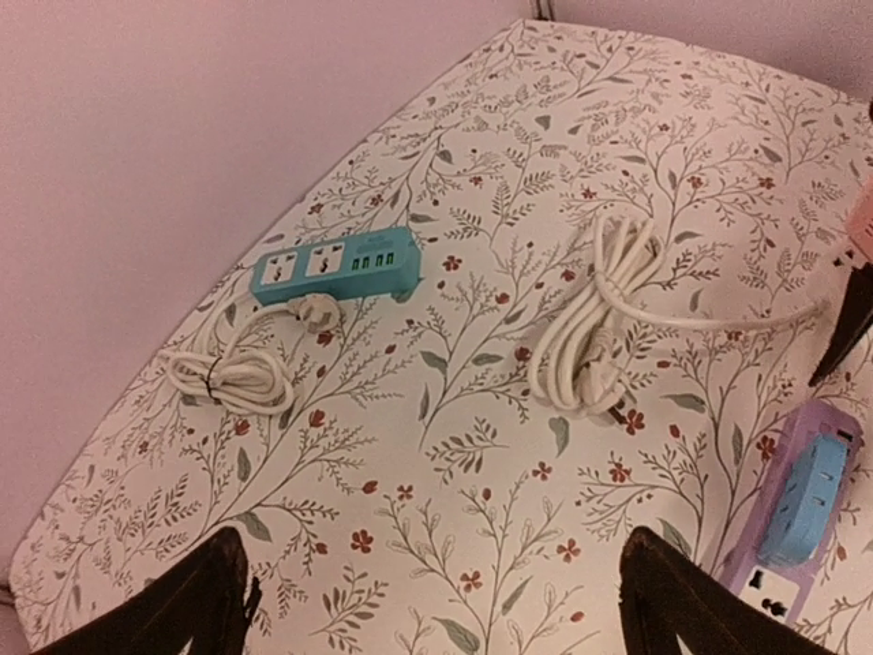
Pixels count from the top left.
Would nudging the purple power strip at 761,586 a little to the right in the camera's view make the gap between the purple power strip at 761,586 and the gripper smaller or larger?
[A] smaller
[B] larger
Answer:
[B]
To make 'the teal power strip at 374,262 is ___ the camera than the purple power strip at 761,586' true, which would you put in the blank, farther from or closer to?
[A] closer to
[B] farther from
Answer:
[B]
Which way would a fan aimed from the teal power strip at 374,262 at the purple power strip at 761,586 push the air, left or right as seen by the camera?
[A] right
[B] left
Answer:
[A]
